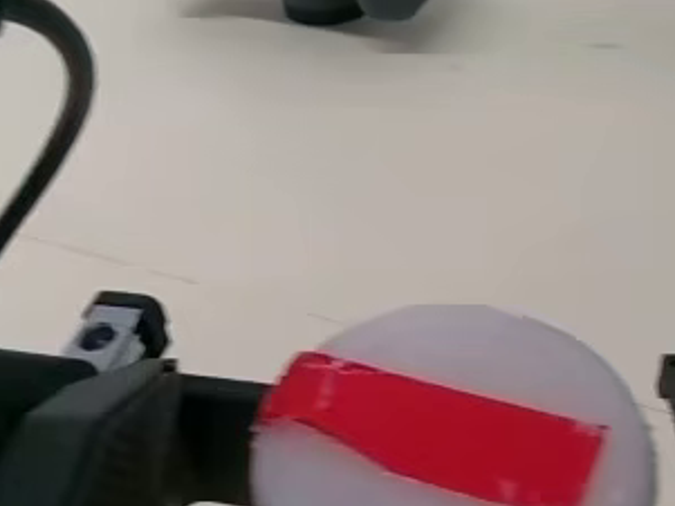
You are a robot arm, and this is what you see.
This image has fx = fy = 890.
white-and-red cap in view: true
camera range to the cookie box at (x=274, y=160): no cookie box in this image
